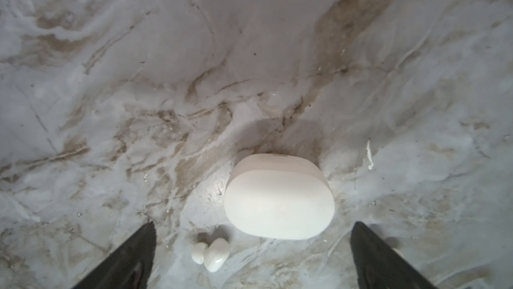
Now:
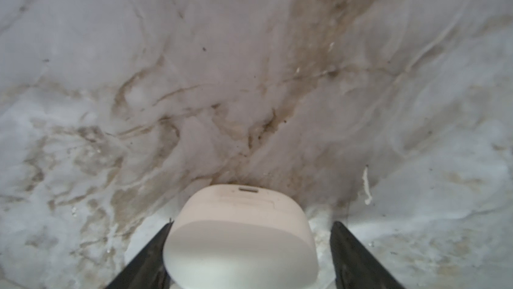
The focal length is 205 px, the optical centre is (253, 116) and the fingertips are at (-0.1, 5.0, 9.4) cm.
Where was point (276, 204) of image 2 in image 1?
[302, 163]
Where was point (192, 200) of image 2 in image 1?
[240, 163]
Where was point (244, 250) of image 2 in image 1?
[285, 192]
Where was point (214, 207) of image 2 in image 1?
[258, 164]
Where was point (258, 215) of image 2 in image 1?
[294, 169]
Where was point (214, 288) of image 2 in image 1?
[260, 224]
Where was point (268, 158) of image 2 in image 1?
[296, 133]
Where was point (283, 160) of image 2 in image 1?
[307, 134]
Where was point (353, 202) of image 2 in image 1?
[359, 168]
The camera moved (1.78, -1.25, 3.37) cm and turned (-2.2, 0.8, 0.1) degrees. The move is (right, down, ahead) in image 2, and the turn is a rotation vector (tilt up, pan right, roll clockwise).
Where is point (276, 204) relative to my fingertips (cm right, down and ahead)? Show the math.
Same point in image 1: (302, 163)
Lens distortion: small
With the camera's turn undone = (302, 163) rotated by (2.2, -0.8, -0.1) degrees = (299, 155)
Parallax in y = 155 - 204 = -49 px
Pixels from centre = 155 - 116 = 39 px
Depth = (focal length · move down - pixels from centre · move ahead) / parallax = (205 · (-1.25) - 39 · 3.37) / (-49) = (-256.25 - 131.43) / (-49) = -387.68 / (-49) = 7.9 cm
Right of the camera ≈ 0.9 cm
Down from the camera ≈ 3.2 cm
From the fingertips = (right, down, depth) - fingertips = (0.9, 3.2, 7.9) - (-0.1, 5.0, 9.4) = (1.0, -1.8, -1.5) cm
Between the fingers? no
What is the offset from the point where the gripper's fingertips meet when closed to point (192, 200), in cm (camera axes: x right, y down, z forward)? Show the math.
Same point in image 1: (240, 163)
Lens distortion: small
With the camera's turn undone = (240, 163) rotated by (2.2, -0.8, -0.1) degrees = (237, 155)
Parallax in x = 237 - 192 = 45 px
Pixels from centre = 237 - 253 = -16 px
Depth = (focal length · move right - pixels from centre · move ahead) / parallax = (205 · 1.78 - (-16) · 3.37) / 45 = (364.9 - (-53.92)) / 45 = 418.82 / 45 = 9.3 cm
Right of the camera ≈ -2.8 cm
Down from the camera ≈ 3.6 cm
From the fingertips = (right, down, depth) - fingertips = (-2.8, 3.6, 9.3) - (-0.1, 5.0, 9.4) = (-2.7, -1.4, -0.1) cm
Between the fingers? maybe
